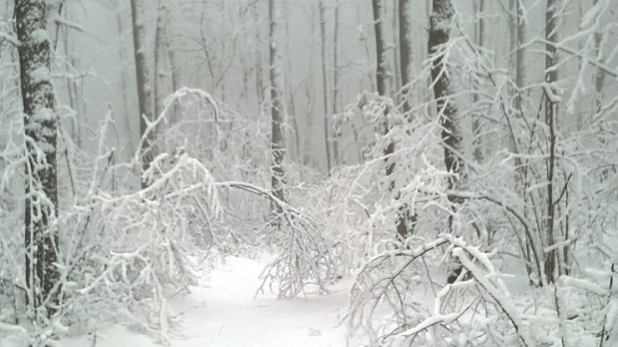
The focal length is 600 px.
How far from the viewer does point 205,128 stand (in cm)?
1749

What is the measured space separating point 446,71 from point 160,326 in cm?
445

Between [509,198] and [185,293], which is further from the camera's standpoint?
[185,293]

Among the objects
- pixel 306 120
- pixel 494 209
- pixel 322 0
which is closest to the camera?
pixel 494 209

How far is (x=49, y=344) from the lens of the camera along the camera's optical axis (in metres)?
5.28

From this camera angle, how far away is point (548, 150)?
648 cm

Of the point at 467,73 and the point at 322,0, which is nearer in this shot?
the point at 467,73

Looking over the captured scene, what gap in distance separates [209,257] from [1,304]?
3721 millimetres

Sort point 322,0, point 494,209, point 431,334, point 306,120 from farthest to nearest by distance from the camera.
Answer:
point 306,120, point 322,0, point 494,209, point 431,334

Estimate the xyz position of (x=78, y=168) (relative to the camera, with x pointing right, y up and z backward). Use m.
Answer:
(-3.31, 0.07, -8.31)

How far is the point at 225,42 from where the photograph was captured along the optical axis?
1013 inches

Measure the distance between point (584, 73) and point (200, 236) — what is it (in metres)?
6.65

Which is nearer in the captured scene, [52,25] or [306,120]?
[52,25]

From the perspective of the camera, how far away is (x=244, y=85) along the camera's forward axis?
80.4 feet

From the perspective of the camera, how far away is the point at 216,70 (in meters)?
26.9

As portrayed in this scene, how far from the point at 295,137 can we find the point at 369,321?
22.5m

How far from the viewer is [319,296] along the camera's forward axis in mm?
8690

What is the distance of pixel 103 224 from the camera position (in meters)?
6.16

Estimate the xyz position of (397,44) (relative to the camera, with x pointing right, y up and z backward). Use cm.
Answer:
(364, 539, -2534)

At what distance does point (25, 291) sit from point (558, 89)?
6348mm

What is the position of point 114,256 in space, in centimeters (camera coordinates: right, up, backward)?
(-194, -82, -579)

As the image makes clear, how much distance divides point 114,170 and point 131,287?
2.95 m

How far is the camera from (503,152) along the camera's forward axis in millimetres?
7355
